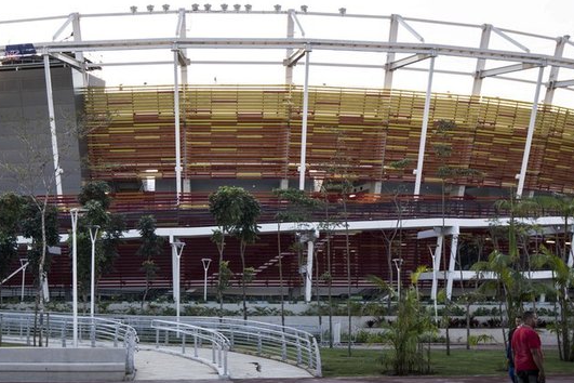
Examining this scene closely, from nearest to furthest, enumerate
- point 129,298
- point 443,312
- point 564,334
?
point 564,334
point 443,312
point 129,298

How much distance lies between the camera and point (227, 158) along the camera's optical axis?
65.8m

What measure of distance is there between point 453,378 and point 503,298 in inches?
830

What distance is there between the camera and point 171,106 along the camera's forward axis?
210 feet

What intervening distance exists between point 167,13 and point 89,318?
32.6m

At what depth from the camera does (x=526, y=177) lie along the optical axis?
7239 centimetres

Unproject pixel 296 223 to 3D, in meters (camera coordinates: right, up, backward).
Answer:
(0.53, -1.83, -54.51)

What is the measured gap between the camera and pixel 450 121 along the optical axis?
202 feet

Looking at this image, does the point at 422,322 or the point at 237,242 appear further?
the point at 237,242

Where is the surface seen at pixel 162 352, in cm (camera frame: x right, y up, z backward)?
(-409, -528, -3088)

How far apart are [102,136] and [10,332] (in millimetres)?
26170

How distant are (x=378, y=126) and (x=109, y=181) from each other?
19.2 meters

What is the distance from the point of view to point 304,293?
62.3 m

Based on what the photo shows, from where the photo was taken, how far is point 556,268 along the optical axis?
29289 millimetres

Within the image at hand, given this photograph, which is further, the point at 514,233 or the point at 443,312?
the point at 443,312

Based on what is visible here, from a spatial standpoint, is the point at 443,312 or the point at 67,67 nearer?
the point at 443,312

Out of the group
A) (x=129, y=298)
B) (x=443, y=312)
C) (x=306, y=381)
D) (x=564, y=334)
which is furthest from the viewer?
(x=129, y=298)

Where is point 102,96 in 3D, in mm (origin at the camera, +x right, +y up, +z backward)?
(-12650, 6476, -63556)

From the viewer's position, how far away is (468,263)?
220 ft

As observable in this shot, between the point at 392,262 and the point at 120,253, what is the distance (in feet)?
60.1

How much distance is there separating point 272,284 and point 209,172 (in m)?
8.89

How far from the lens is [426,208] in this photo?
60.3 m

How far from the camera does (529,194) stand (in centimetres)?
7397
